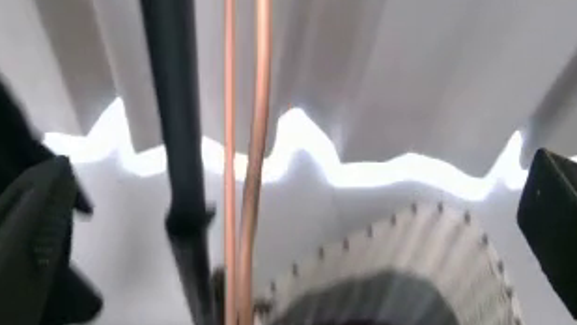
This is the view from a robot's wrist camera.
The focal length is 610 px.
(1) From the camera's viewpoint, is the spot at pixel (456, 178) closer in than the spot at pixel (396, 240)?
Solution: nope
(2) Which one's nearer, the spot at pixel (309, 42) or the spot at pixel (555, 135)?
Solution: spot at pixel (309, 42)
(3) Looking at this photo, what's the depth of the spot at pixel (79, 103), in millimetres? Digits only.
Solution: 1053
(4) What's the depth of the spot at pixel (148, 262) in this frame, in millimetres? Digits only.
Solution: 1108
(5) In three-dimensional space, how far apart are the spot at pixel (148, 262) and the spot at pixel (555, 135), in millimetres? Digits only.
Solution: 858
